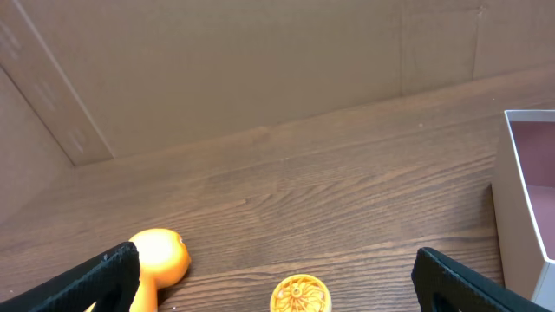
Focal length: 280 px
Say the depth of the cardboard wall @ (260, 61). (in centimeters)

54.7 centimeters

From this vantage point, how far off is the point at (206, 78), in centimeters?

56.0 centimeters

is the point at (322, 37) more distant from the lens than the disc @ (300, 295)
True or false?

True

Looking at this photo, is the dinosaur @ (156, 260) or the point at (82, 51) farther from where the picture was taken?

The point at (82, 51)

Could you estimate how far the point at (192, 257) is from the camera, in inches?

13.1 inches

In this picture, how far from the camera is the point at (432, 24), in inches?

20.5 inches

